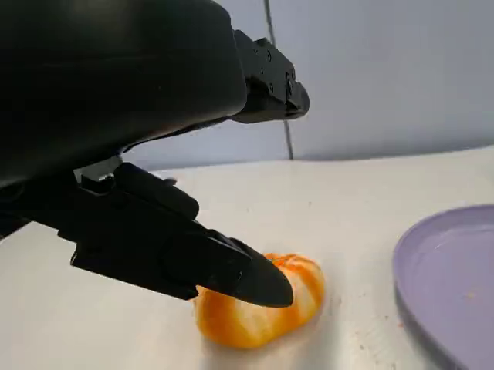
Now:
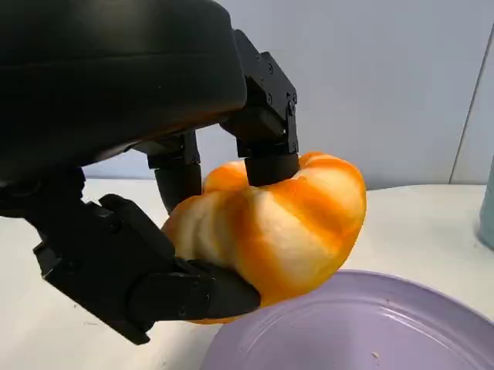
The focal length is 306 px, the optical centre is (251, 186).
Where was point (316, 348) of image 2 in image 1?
[481, 272]
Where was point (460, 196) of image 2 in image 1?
out of view
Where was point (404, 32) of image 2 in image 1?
out of view
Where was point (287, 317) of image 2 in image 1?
[443, 252]
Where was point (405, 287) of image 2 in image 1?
out of view
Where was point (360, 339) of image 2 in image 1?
out of view
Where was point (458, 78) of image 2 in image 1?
out of view
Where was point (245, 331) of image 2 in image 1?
[410, 262]
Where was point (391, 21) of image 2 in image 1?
out of view
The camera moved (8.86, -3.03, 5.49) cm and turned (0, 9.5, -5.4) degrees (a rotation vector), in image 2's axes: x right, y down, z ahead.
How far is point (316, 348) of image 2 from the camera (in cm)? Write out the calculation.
In image 1: (481, 272)
Lens distortion: small
With the camera's turn undone = (481, 272) rotated by (0, -9.5, 5.4) degrees = (402, 281)
Shift in x = 402 - 316 = 86 px
Pixels from centre = 402 - 251 = 151 px
Depth = (focal length · move right - pixels from centre · move ahead) / shift = (306 · 8.86 - 151 · 5.49) / 86 = (2711.16 - 828.99) / 86 = 1882.17 / 86 = 21.9 cm
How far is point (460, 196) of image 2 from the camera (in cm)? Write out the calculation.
In image 1: out of view, so can't triangulate
Estimated depth ≈ 40.8 cm
